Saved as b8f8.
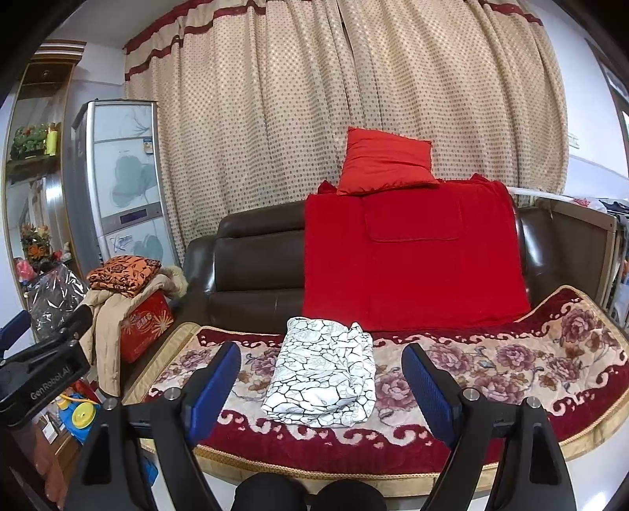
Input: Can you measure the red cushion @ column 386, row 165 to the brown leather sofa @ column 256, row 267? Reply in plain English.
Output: Straight-line distance, the red cushion @ column 386, row 165 to the brown leather sofa @ column 256, row 267: 0.690 metres.
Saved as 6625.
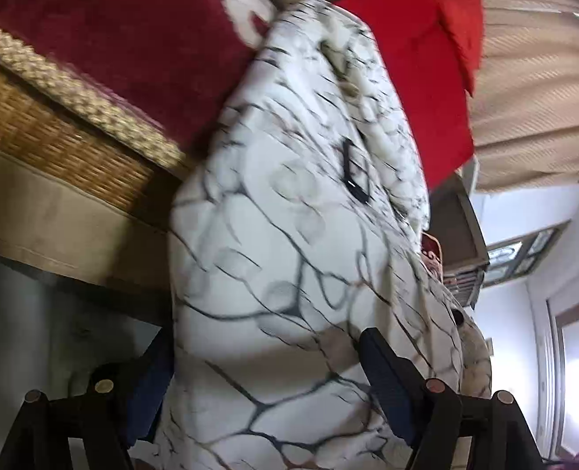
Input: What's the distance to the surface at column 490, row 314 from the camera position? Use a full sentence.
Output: The estimated depth of the surface at column 490, row 314 from the camera is 3.840 metres.
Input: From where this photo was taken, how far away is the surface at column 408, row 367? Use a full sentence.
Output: The distance from the camera to the surface at column 408, row 367 is 0.079 metres.
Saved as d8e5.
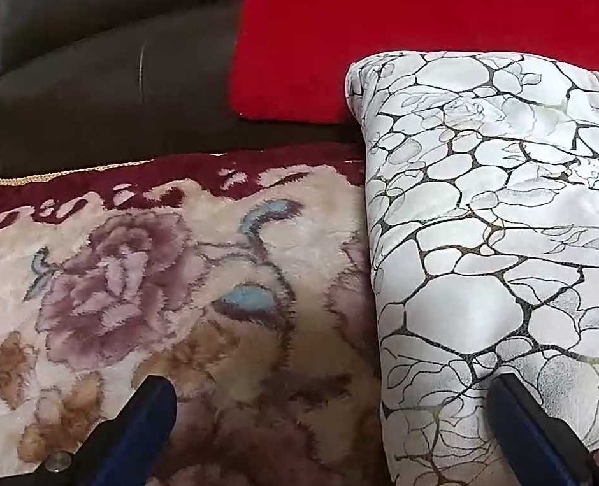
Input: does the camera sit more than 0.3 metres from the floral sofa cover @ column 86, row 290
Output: no
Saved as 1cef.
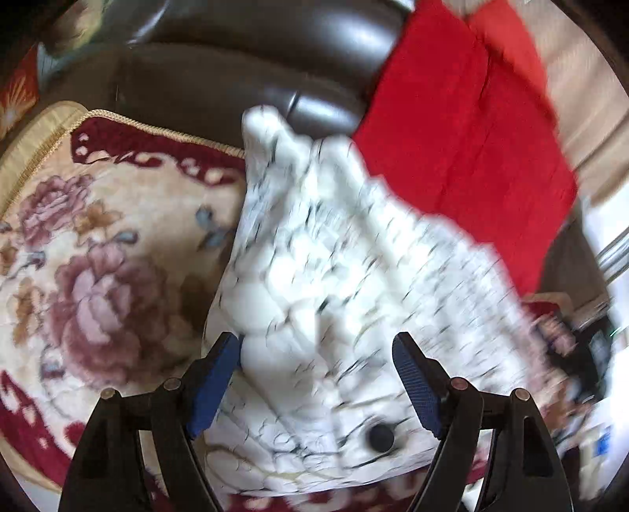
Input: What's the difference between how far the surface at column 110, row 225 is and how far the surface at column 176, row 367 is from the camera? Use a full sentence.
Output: Along the viewing axis, the surface at column 110, row 225 lies beyond the surface at column 176, row 367 by 0.025 metres.
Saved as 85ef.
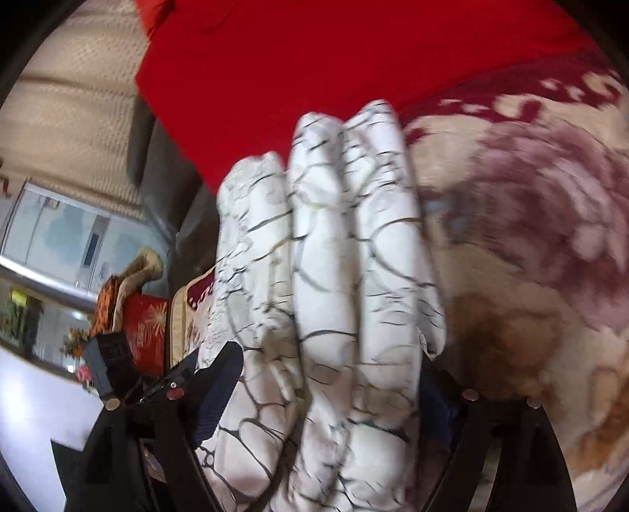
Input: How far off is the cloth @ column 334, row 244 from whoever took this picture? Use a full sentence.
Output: The photo places the cloth @ column 334, row 244 at a depth of 0.104 metres.
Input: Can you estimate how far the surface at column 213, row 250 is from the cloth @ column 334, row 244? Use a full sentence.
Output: The cloth @ column 334, row 244 and the surface at column 213, row 250 sit about 0.579 metres from each other.
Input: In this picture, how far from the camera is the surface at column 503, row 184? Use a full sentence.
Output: The depth at the surface at column 503, row 184 is 0.084 metres.
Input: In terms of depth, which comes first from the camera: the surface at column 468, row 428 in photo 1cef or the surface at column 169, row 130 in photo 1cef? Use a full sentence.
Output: Depth-wise, of the surface at column 468, row 428 in photo 1cef and the surface at column 169, row 130 in photo 1cef, the nearer is the surface at column 468, row 428 in photo 1cef.
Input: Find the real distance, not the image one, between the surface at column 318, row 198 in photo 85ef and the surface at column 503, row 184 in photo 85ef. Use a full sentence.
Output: Measured point to point, the surface at column 318, row 198 in photo 85ef and the surface at column 503, row 184 in photo 85ef are 0.093 metres apart.
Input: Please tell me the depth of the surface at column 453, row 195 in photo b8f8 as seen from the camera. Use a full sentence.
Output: The surface at column 453, row 195 in photo b8f8 is at a depth of 0.793 metres.
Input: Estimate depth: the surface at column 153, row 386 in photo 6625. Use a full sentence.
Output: The camera sees the surface at column 153, row 386 in photo 6625 at a depth of 0.072 metres.
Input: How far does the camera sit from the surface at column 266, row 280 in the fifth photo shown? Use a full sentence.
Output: From where the picture was taken, the surface at column 266, row 280 in the fifth photo shown is about 0.126 metres away.
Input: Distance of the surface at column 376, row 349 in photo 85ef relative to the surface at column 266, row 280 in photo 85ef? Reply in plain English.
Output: Straight-line distance, the surface at column 266, row 280 in photo 85ef to the surface at column 376, row 349 in photo 85ef: 0.068 metres.
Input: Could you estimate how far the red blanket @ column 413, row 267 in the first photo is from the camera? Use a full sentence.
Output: The camera sees the red blanket @ column 413, row 267 in the first photo at a depth of 0.802 metres.
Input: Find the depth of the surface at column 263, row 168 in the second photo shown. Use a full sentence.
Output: Seen from the camera, the surface at column 263, row 168 in the second photo shown lies at a depth of 0.094 metres.
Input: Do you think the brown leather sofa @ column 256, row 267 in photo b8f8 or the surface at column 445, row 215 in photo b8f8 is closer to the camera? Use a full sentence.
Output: Between the surface at column 445, row 215 in photo b8f8 and the brown leather sofa @ column 256, row 267 in photo b8f8, the nearer to the camera turns out to be the surface at column 445, row 215 in photo b8f8.
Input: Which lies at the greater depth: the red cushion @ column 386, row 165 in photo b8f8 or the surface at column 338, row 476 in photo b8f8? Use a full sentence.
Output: Comparing how far the red cushion @ column 386, row 165 in photo b8f8 and the surface at column 338, row 476 in photo b8f8 are from the camera, the farther is the red cushion @ column 386, row 165 in photo b8f8.
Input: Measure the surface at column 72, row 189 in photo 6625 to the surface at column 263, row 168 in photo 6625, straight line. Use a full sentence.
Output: The surface at column 72, row 189 in photo 6625 and the surface at column 263, row 168 in photo 6625 are 0.080 metres apart.
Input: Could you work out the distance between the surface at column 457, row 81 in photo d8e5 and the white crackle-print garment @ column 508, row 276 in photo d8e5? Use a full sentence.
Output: The surface at column 457, row 81 in photo d8e5 and the white crackle-print garment @ column 508, row 276 in photo d8e5 sit about 0.142 metres from each other.
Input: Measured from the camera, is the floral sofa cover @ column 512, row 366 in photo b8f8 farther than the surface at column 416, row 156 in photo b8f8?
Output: no
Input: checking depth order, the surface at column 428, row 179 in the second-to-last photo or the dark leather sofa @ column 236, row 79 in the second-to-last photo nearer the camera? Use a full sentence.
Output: Of the surface at column 428, row 179 in the second-to-last photo and the dark leather sofa @ column 236, row 79 in the second-to-last photo, the camera is closer to the dark leather sofa @ column 236, row 79 in the second-to-last photo.
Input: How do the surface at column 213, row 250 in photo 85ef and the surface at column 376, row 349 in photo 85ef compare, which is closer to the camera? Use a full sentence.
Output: When the surface at column 213, row 250 in photo 85ef and the surface at column 376, row 349 in photo 85ef are compared by distance to the camera, the closer is the surface at column 376, row 349 in photo 85ef.
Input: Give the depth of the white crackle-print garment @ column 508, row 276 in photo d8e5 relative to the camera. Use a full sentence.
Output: The depth at the white crackle-print garment @ column 508, row 276 in photo d8e5 is 0.121 metres.
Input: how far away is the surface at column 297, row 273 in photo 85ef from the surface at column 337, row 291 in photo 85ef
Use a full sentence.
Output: The 3D distance between the surface at column 337, row 291 in photo 85ef and the surface at column 297, row 273 in photo 85ef comes to 0.023 metres.
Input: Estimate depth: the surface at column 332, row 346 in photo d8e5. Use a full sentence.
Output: Relative to the camera, the surface at column 332, row 346 in photo d8e5 sits at a depth of 0.180 metres.
